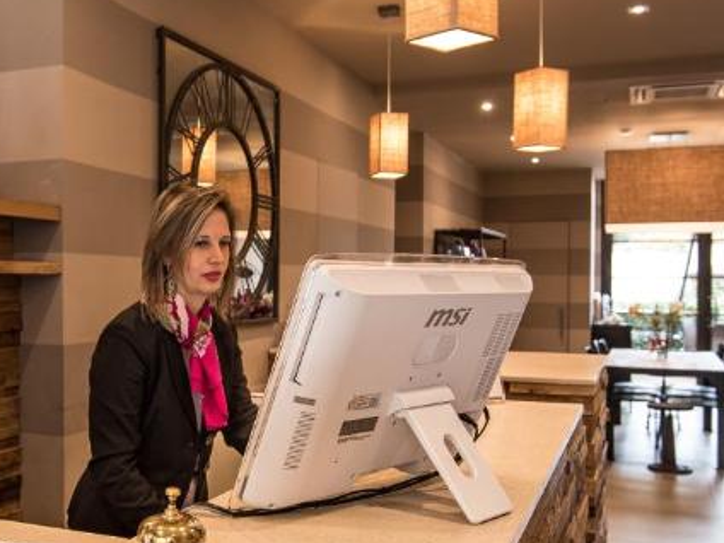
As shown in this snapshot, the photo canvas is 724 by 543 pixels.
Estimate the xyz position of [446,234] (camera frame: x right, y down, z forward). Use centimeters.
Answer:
(81, -35, 988)

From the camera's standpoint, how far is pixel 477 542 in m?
1.38

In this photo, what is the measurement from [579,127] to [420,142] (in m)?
1.53

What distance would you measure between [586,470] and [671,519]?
11.5ft

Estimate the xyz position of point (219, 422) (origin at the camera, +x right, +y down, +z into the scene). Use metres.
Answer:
(-0.32, 0.34, 2.11)

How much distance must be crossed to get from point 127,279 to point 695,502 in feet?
14.7

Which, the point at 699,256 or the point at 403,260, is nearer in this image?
the point at 403,260

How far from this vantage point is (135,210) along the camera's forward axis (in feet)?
13.5

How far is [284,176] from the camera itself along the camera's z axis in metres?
5.86

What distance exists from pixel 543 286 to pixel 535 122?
355 inches

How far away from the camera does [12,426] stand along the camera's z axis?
3629 millimetres

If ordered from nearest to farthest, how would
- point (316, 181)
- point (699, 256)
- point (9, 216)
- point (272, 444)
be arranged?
1. point (272, 444)
2. point (9, 216)
3. point (316, 181)
4. point (699, 256)

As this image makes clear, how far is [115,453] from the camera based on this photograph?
1.90 m

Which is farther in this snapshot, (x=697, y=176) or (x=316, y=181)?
(x=697, y=176)

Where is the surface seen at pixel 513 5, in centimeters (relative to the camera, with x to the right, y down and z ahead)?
(82, -149, 578)

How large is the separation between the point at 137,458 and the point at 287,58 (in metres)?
4.31

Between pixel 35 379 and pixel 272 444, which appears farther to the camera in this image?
pixel 35 379

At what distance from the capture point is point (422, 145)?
9997 mm

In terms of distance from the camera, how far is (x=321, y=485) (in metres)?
1.50

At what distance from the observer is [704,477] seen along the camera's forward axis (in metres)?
7.72

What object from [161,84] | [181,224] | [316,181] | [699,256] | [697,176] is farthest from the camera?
[699,256]

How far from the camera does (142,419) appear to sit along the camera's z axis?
2.03 metres

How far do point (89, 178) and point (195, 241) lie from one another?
6.12 ft
